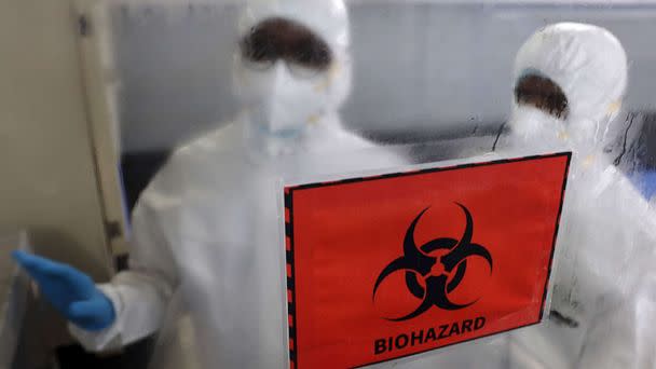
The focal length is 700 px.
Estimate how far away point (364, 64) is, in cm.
113.8
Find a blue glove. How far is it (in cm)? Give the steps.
Location: (69, 291)
Edges: (14, 251), (111, 324)
Span in pixels = sqrt((111 - 14)^2 + (324 - 251)^2) = 121 px
Physical span ≈ 20.0 cm
Distance = focal length * physical span / span in pixels = 700 * 20.0 / 121 = 115.7 cm
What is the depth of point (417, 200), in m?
1.192
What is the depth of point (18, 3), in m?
1.363
